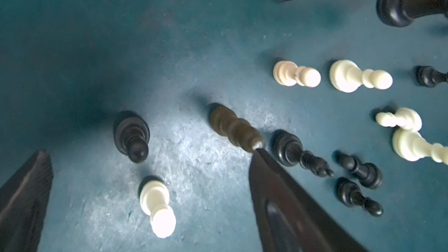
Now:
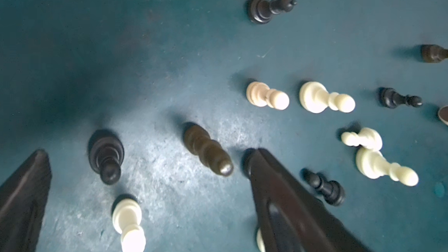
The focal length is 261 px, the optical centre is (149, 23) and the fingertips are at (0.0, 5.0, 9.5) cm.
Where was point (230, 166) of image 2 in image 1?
[262, 143]
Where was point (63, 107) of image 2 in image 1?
[87, 88]
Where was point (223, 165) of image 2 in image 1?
[254, 142]
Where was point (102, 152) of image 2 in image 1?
[128, 132]
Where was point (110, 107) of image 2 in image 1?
[133, 88]
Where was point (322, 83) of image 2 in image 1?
[354, 61]
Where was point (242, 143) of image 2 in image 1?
[270, 124]
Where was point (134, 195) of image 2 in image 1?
[160, 177]
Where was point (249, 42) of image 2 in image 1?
[274, 20]
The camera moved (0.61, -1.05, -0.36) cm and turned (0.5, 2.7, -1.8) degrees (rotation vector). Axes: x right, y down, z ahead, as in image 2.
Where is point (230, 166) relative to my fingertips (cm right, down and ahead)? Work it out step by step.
Match in image 1: (262, 143)
Lens distortion: small, but non-square pixels can throw off triangulation
Estimated depth ≈ 13.4 cm
Right of the camera ≈ 4.2 cm
Down from the camera ≈ 6.9 cm
Offset = (right, down, depth) − fingertips = (4.2, 6.9, 13.4) − (0.0, 5.0, 9.5) = (4.2, 1.9, 3.9) cm
Between the fingers? no
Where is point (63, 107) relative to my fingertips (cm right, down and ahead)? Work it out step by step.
Match in image 1: (87, 88)
Lens distortion: small, but non-square pixels can throw off triangulation
Estimated depth ≈ 15.5 cm
Right of the camera ≈ -5.1 cm
Down from the camera ≈ 4.7 cm
Offset = (right, down, depth) − fingertips = (-5.1, 4.7, 15.5) − (0.0, 5.0, 9.5) = (-5.1, -0.3, 6.0) cm
Between the fingers? no
